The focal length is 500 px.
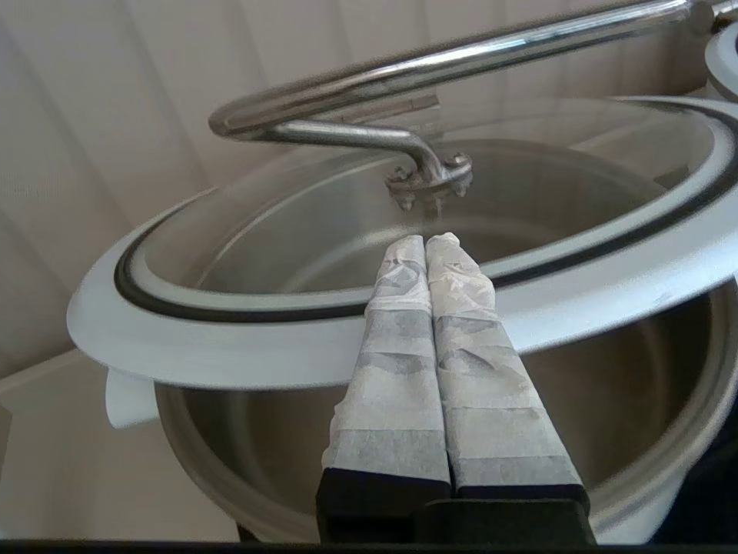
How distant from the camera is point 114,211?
0.419 metres

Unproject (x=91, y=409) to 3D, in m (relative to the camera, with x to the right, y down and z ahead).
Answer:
(-0.233, 0.111, 0.422)

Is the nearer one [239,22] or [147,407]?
[147,407]

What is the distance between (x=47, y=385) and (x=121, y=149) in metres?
0.217

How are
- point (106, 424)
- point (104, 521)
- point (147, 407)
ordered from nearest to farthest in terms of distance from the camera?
point (147, 407) < point (104, 521) < point (106, 424)

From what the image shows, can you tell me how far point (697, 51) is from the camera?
55.6 cm

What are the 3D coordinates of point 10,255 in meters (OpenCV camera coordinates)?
(-0.289, -0.018, 0.408)

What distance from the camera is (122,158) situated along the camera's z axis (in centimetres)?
39.9

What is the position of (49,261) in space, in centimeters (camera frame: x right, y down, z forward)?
(-26.7, -1.2, 42.4)

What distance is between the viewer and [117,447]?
0.387m

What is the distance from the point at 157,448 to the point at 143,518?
53 mm

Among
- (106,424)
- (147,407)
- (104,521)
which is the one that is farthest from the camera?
(106,424)

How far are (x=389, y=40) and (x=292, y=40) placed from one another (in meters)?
0.088

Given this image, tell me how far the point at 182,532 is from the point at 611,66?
589 mm

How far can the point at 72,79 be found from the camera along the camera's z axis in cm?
35.7

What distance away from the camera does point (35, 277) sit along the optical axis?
42.7 centimetres

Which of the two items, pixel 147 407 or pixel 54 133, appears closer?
pixel 147 407

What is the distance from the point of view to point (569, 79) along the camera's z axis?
52.8cm

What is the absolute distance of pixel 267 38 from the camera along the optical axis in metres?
0.401

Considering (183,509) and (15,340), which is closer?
(183,509)

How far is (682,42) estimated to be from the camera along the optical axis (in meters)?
0.542

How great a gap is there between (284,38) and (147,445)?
33.8 cm

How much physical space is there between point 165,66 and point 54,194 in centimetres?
13.3
